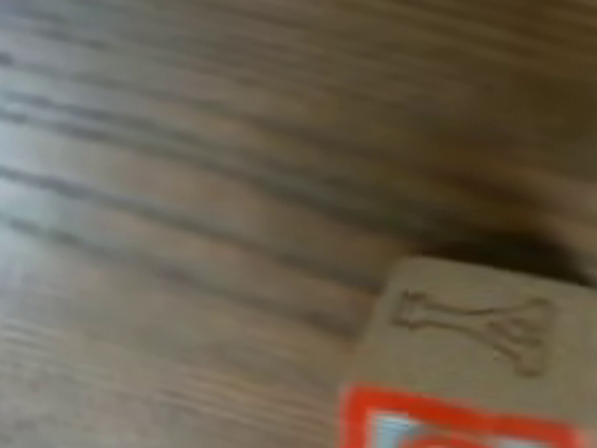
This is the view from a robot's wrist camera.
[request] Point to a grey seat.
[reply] This photo doesn't show any grey seat.
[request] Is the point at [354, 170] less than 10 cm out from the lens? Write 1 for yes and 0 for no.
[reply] 0
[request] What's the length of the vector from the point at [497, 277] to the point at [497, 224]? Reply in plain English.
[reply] Close to 0.8 cm.
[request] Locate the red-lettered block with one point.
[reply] [460, 441]
